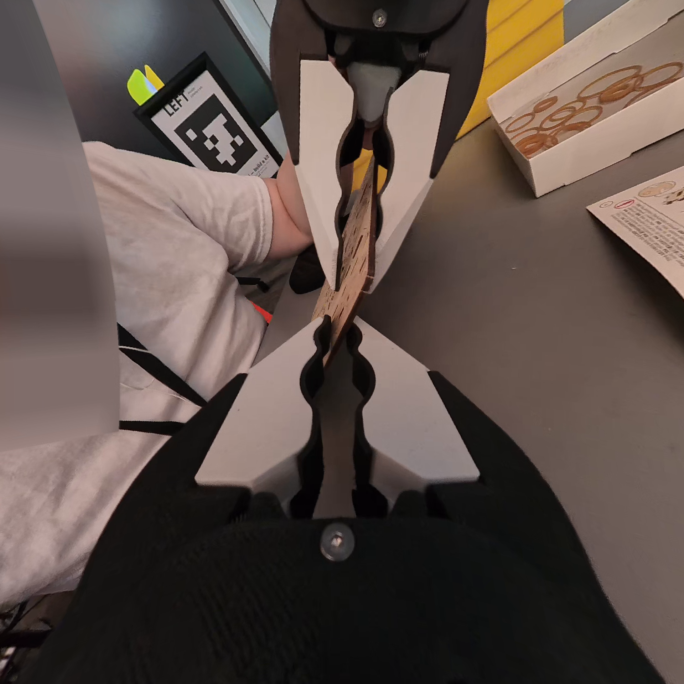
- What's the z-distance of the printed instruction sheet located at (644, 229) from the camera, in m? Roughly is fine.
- Estimated at 0.16 m.
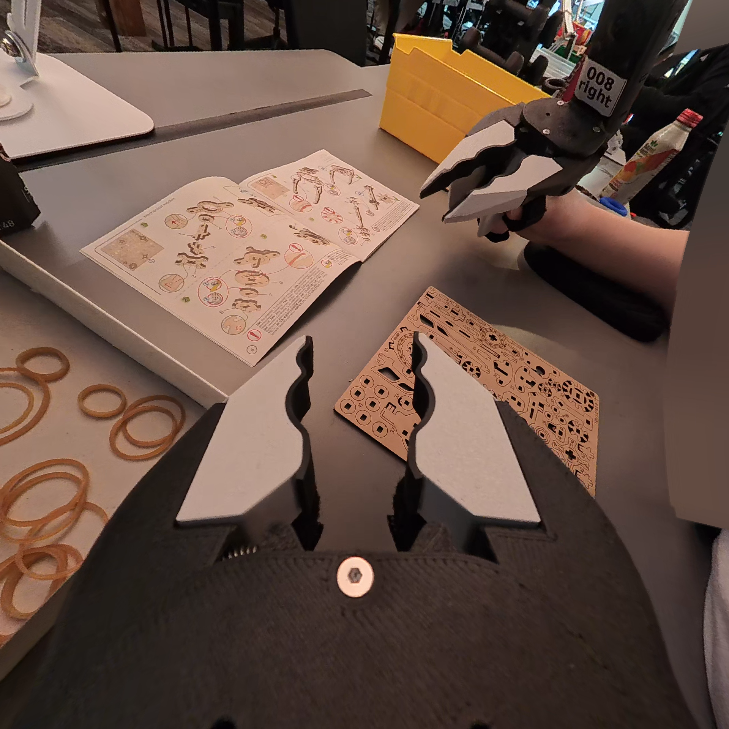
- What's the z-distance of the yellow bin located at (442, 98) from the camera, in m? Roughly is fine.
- Estimated at 0.41 m.
